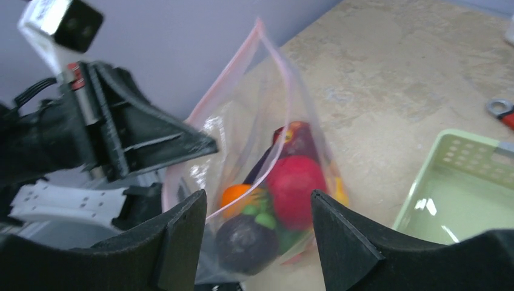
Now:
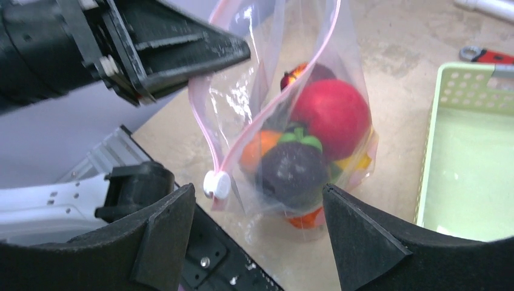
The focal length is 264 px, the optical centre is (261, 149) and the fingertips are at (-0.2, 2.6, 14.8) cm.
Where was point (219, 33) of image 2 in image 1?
[192, 134]
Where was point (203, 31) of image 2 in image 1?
[180, 131]
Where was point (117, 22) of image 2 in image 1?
[109, 133]
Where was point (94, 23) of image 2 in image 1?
[94, 133]
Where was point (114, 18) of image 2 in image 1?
[108, 130]
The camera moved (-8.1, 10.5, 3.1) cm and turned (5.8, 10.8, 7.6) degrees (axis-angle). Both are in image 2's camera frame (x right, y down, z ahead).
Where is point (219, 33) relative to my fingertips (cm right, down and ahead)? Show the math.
Match in image 1: (192, 134)
Lens distortion: small
Corrected for the turn = (192, 134) rotated by (-5.8, -10.8, -7.6) degrees = (136, 174)
Shift in y = 174 − 33 = 141 px
Pixels from centre = 174 − 149 = 25 px
Depth = (focal length × move down − pixels from centre × move ahead) ÷ shift = (264 × 10.5 − 25 × 3.1) ÷ 141 = (2772 − 77.5) ÷ 141 = 2694.5 ÷ 141 = 19.1 cm
Right of the camera = (x − centre x) × depth ÷ focal length = (219 − 261) × 19.1 ÷ 264 = -3.0 cm
Down from the camera = (y − centre y) × depth ÷ focal length = (33 − 149) × 19.1 ÷ 264 = -8.4 cm
From the fingertips = (right, down, depth) − fingertips = (-3.0, -8.4, 19.1) − (-0.2, 2.6, 14.8) = (-2.8, -11.0, 4.3) cm
Would closing now pinch that exact spot? no
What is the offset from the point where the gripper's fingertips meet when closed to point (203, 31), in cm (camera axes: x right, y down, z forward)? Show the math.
Match in image 1: (180, 131)
Lens distortion: small
Corrected for the turn = (180, 131) rotated by (-5.8, -10.8, -7.6) degrees = (122, 173)
Shift in y = 173 − 31 = 142 px
Pixels from centre = 173 − 149 = 24 px
Depth = (focal length × move down − pixels from centre × move ahead) ÷ shift = (264 × 10.5 − 24 × 3.1) ÷ 142 = (2772 − 74.4) ÷ 142 = 2697.6 ÷ 142 = 19.0 cm
Right of the camera = (x − centre x) × depth ÷ focal length = (203 − 261) × 19.0 ÷ 264 = -4.2 cm
Down from the camera = (y − centre y) × depth ÷ focal length = (31 − 149) × 19.0 ÷ 264 = -8.5 cm
From the fingertips = (right, down, depth) − fingertips = (-4.2, -8.5, 19.0) − (-0.2, 2.6, 14.8) = (-4.0, -11.1, 4.2) cm
Would closing now pinch that exact spot? no
